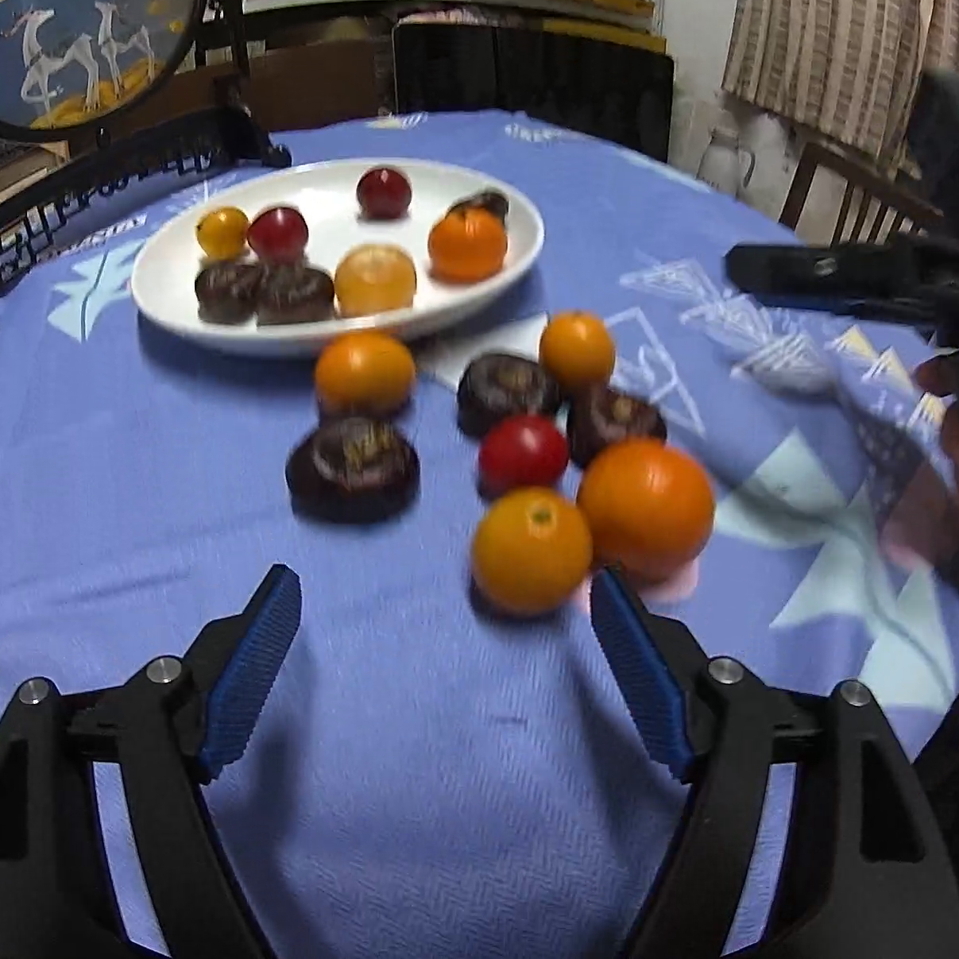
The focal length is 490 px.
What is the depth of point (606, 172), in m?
0.46
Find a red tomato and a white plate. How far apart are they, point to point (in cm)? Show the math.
Red tomato: pixel (523, 451), depth: about 16.4 cm
White plate: pixel (321, 189), depth: about 35.3 cm
Difference across the image: about 24.9 cm
Depth difference = 35.3 - 16.4 = 18.9 cm
Distance = sqrt(difference across the image^2 + depth difference^2) = sqrt(24.9^2 + 18.9^2) = 31.3 cm
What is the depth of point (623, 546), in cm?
13.6
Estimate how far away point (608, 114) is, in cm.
123.8
